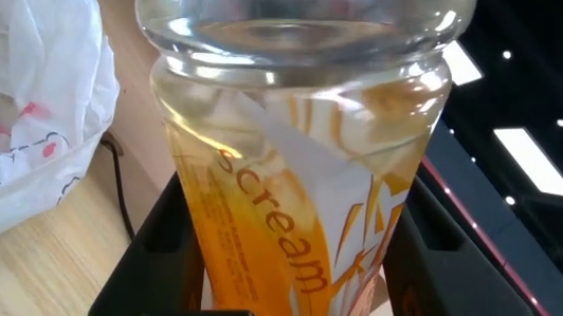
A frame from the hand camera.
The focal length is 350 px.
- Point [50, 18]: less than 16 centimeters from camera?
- no
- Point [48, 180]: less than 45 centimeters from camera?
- yes
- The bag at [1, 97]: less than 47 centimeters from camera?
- yes
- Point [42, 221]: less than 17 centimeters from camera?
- no
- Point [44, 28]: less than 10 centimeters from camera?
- no
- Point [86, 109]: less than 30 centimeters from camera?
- yes
